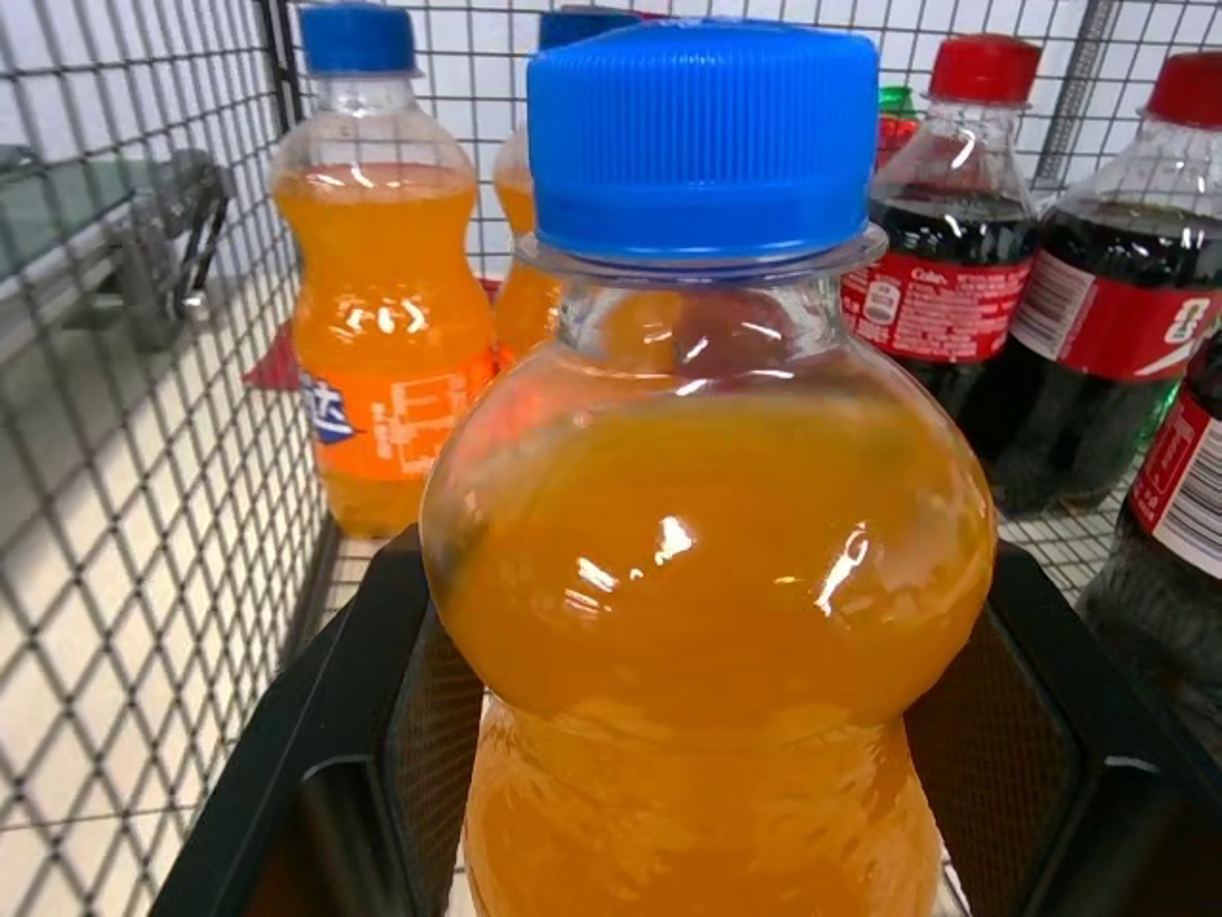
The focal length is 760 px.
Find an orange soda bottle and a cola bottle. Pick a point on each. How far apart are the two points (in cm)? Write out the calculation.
Orange soda bottle: pixel (371, 180), depth ~ 22.4 cm
Cola bottle: pixel (1121, 297), depth ~ 25.1 cm
Difference across the image ~ 24.4 cm
Depth difference = 25.1 - 22.4 = 2.7 cm
Distance = sqrt(difference across the image**2 + depth difference**2) = sqrt(24.4**2 + 2.7**2) = 24.5 cm
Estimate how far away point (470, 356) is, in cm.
24.6
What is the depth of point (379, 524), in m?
0.271
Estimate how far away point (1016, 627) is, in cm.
6.9
